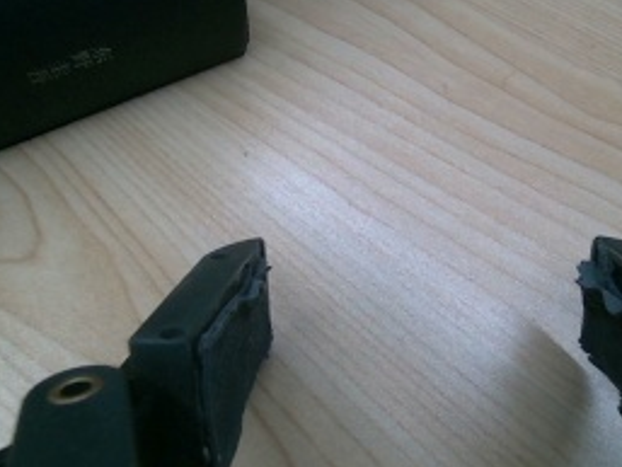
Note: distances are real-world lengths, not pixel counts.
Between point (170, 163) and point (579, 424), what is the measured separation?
0.355 feet

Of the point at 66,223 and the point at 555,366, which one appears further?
the point at 66,223

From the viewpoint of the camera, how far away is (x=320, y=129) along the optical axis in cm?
13.8

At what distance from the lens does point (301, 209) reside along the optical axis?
4.92 inches

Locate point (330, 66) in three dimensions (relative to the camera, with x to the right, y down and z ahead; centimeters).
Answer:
(0.6, -4.8, 15.1)

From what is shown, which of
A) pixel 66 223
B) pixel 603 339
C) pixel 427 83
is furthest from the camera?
pixel 427 83

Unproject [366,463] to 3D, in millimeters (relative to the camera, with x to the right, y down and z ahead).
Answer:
(10, 42, 95)

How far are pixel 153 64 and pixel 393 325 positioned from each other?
88 mm

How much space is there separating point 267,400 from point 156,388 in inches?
1.62

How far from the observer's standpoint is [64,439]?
0.184ft

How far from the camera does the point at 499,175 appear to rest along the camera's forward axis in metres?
0.13

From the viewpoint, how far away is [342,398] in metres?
0.10

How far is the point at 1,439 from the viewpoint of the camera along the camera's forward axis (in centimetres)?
10.1

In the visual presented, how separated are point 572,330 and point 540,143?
0.173 feet

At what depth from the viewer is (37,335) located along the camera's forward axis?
111mm

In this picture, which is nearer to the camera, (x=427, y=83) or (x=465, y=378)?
(x=465, y=378)

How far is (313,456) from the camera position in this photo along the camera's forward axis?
0.316 ft

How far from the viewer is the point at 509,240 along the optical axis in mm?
118

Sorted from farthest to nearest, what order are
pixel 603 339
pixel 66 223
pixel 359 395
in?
1. pixel 66 223
2. pixel 359 395
3. pixel 603 339

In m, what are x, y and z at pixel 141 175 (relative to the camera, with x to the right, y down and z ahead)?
(-0.040, -0.014, 0.132)

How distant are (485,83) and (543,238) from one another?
0.05 m

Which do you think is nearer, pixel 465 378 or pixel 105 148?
pixel 465 378
